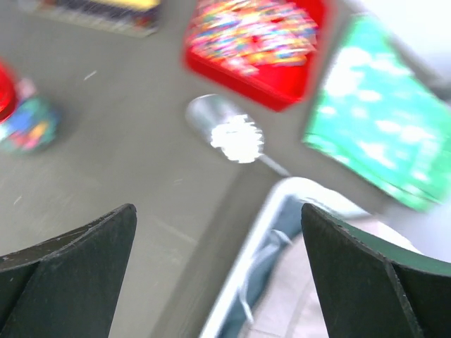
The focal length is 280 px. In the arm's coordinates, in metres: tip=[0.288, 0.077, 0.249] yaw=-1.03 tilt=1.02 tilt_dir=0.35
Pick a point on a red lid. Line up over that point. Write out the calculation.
Red lid: at (8, 96)
Going straight down, the gripper lands at: (167, 206)
Gap right in the picture ~ -0.145 m
Gap up in the picture ~ 0.088 m
Picture right, in the arm's axes = (cos(yaw), sin(yaw)) = (cos(-1.03), sin(-1.03)) = (0.515, -0.857)
Picture up, in the arm's axes = (-sin(yaw), cos(yaw)) = (0.857, 0.515)
Move = gap right * picture right + gap up * picture up = -0.145 * (0.515, -0.857) + 0.088 * (0.857, 0.515) = (0.001, 0.170) m
New position = tip + move = (0.288, 0.077) + (0.001, 0.170) = (0.289, 0.247) m
Distance to move = sqrt(0.001**2 + 0.170**2) = 0.170 m
Lined up before moving (within 0.02 m)? 0.170 >= 0.02, so no
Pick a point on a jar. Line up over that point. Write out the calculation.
Jar: at (29, 119)
Going straight down, the gripper lands at: (167, 206)
Gap right in the picture ~ -0.146 m
Gap up in the picture ~ 0.084 m
Picture right, in the arm's axes = (cos(yaw), sin(yaw)) = (cos(-1.03), sin(-1.03)) = (0.515, -0.857)
Picture up, in the arm's axes = (-sin(yaw), cos(yaw)) = (0.857, 0.515)
Move = gap right * picture right + gap up * picture up = -0.146 * (0.515, -0.857) + 0.084 * (0.857, 0.515) = (-0.003, 0.168) m
New position = tip + move = (0.288, 0.077) + (-0.003, 0.168) = (0.285, 0.245) m
Distance to move = sqrt((-0.003)**2 + 0.168**2) = 0.168 m
Lined up before moving (within 0.02 m)? 0.168 >= 0.02, so no
